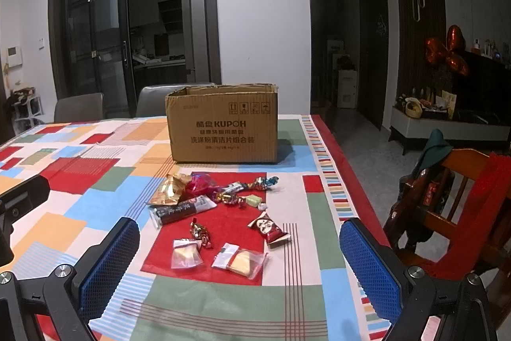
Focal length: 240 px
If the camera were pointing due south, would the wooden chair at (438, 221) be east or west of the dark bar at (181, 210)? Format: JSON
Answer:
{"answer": "west"}
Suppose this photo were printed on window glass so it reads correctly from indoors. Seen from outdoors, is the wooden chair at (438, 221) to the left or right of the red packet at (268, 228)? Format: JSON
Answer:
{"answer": "left"}
